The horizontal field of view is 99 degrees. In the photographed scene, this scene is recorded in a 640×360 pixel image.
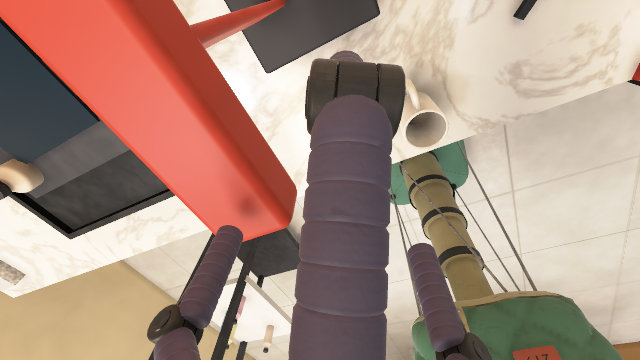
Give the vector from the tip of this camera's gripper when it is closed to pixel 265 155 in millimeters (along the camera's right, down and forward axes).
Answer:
(-36, -23, 30)

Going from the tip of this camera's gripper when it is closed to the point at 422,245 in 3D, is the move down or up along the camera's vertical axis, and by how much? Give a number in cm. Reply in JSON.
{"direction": "down", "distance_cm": 2.4}

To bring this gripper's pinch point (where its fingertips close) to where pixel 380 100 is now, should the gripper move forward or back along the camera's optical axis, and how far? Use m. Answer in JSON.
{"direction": "back", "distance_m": 0.086}

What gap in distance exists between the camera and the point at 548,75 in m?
0.47

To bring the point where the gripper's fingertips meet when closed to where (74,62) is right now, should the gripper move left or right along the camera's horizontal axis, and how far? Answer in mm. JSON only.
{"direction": "left", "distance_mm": 105}

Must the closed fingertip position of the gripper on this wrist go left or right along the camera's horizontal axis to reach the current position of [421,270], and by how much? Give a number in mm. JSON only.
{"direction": "right", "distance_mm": 43}

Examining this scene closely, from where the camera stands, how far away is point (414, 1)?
418 mm

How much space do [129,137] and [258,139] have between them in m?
0.06

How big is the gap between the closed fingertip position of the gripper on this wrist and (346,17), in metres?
0.33

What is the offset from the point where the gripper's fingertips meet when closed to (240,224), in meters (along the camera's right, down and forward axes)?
(-0.052, 0.018, 0.032)

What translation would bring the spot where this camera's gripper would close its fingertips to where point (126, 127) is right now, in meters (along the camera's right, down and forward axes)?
(-0.095, -0.033, -0.001)

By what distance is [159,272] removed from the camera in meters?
2.30

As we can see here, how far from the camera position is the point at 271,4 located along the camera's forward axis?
0.938 ft

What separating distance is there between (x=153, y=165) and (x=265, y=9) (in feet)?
0.65

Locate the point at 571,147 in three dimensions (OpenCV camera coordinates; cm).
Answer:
(129.7, -16.8, 143.1)

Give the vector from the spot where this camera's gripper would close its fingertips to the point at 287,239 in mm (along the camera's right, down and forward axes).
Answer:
(-215, 376, 1663)

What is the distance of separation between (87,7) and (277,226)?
124 mm

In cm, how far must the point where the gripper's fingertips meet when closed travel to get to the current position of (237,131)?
5.8

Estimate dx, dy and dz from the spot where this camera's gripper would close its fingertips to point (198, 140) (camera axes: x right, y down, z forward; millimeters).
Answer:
(-62, -27, 1)

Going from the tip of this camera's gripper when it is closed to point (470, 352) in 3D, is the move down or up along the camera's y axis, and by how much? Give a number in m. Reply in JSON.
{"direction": "down", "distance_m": 0.054}
